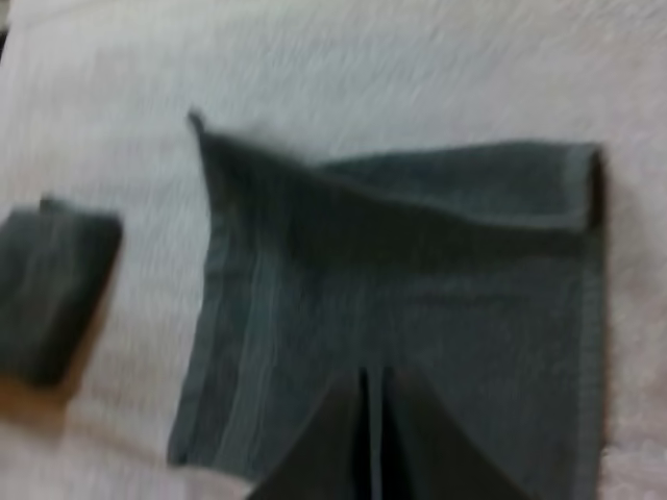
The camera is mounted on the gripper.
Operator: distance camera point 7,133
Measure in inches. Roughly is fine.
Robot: I'd say 25in.
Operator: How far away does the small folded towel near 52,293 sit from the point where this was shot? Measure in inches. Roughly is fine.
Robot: It's 20in away.
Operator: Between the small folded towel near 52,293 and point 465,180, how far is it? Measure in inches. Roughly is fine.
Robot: About 14in.
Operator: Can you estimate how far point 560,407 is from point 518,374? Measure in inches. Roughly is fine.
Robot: ~1in
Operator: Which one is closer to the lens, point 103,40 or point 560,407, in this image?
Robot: Point 560,407 is in front.
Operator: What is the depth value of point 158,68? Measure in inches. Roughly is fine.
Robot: Roughly 22in from the viewpoint.
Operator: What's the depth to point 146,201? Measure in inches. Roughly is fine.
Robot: 20in.
